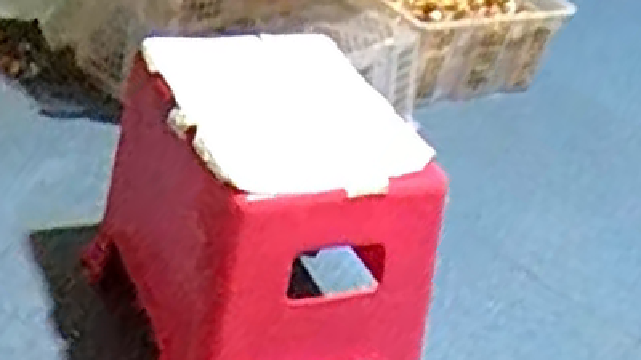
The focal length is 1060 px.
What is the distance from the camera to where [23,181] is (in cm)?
137.2

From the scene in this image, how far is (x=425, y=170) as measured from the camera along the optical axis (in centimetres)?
95.5

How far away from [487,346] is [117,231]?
46.5cm

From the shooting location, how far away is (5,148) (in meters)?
1.409

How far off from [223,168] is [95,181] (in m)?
0.495

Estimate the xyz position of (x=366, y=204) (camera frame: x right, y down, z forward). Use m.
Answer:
(0.040, 0.021, 0.936)

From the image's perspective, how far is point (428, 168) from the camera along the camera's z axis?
0.955 m

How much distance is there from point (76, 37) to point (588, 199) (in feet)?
2.570

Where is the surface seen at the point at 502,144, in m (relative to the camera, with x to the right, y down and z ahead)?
(0.268, -0.052, 1.570)

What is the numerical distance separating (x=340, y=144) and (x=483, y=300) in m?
0.460

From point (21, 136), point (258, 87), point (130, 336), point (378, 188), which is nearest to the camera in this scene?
point (378, 188)

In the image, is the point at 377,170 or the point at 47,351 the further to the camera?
the point at 47,351

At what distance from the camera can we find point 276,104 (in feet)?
3.306

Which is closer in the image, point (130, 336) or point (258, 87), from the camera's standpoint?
point (258, 87)

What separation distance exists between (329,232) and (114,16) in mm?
704

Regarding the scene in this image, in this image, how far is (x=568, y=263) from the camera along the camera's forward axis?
1.380m

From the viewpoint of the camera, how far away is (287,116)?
3.263ft

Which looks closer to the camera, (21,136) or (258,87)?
(258,87)

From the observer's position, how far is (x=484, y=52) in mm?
1685

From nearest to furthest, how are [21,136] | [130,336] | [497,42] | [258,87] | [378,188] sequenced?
[378,188], [258,87], [130,336], [21,136], [497,42]

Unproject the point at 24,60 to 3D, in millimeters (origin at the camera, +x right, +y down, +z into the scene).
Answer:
(-440, -179, 1563)

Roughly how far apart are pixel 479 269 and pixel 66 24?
709mm

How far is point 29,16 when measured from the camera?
5.232ft
